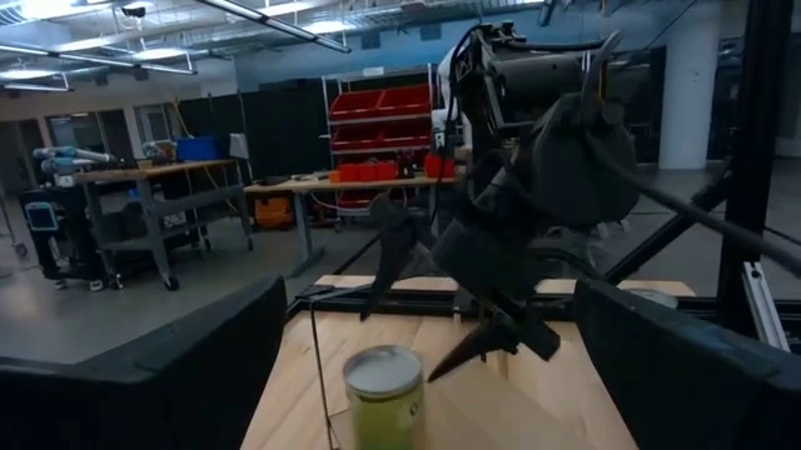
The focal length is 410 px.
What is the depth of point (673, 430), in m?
0.076
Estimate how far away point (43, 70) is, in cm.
505.1
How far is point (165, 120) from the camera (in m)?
5.370
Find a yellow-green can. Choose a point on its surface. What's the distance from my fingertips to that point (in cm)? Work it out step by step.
Where the fingertips would meet: pixel (440, 299), depth ≈ 11.0 cm
Yellow-green can: pixel (382, 370), depth ≈ 34.0 cm
Forward = object depth - fingertip depth = 34.0 - 11.0 = 23.0 cm
Right of the fingertips ≈ -2.8 cm
Down from the fingertips ≈ 10.0 cm
Straight-line distance = √(forward² + right² + down²) = √(23.0² + (-2.8)² + 10.0²) = 25.2 cm
